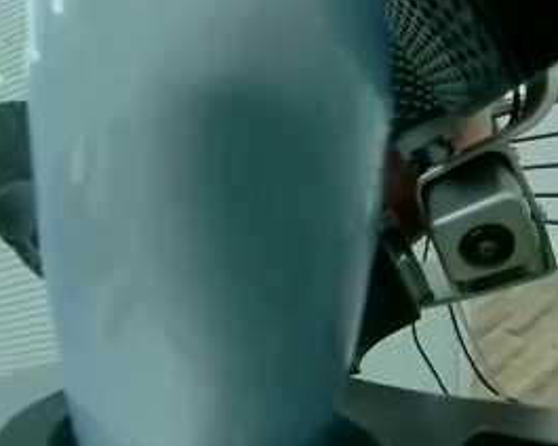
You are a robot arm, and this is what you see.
1. Checking: how far is the spot at 411,343 from my camera right now?
Options: 13.3 inches | 59.4 inches | 21.9 inches | 36.1 inches
36.1 inches
2. Order the spot at 382,365 and the spot at 28,289 by distance to the camera: which is closest?
Options: the spot at 382,365 | the spot at 28,289
the spot at 28,289
3. The spot at 28,289 and the spot at 377,350: distance?
Options: 36.5 inches | 6.6 inches | 20.7 inches | 11.7 inches
36.5 inches
4. Please tell me the depth of the spot at 386,369 as seen from the camera.
Options: 24.5 inches | 51.4 inches | 35.5 inches | 16.9 inches
35.5 inches
5. What distance separates the spot at 377,350 from the camera?
Options: 51.0 inches | 34.8 inches
34.8 inches
6. Can you tell how far the spot at 436,343 is from the camera?
Options: 21.4 inches | 12.4 inches | 36.8 inches | 63.5 inches
36.8 inches
7. Estimate the distance from the camera to the spot at 15,15.
Options: 20.5 inches | 44.5 inches
20.5 inches
8. In the actual world, the spot at 386,369 is how far from the spot at 411,343?
Options: 0.9 inches | 3.9 inches | 2.4 inches | 1.5 inches
3.9 inches
